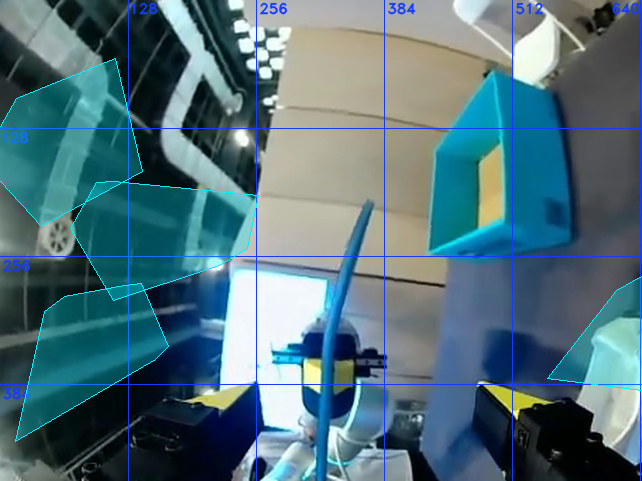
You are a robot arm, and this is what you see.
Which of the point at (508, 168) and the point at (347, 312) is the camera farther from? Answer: point at (347, 312)
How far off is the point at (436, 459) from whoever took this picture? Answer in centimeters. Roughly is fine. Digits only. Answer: 67
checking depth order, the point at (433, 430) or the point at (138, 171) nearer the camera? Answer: point at (433, 430)
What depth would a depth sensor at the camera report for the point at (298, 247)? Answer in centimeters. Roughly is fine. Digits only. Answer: 209
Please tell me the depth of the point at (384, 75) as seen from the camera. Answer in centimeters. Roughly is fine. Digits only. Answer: 225
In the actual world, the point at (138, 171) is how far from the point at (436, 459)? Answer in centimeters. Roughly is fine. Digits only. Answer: 524
